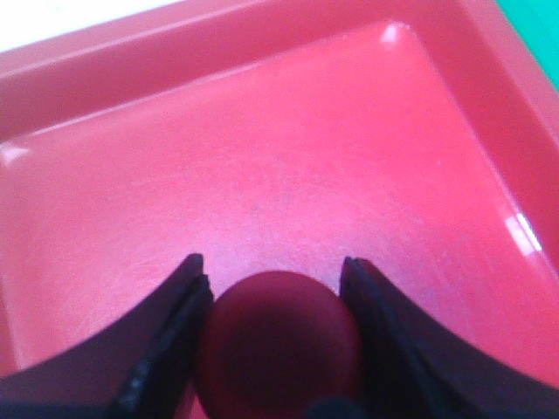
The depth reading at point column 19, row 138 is 195 millimeters.
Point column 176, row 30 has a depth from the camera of 187 millimeters.
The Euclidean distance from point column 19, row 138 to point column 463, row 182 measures 201 millimeters.
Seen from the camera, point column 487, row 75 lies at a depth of 189 millimeters.
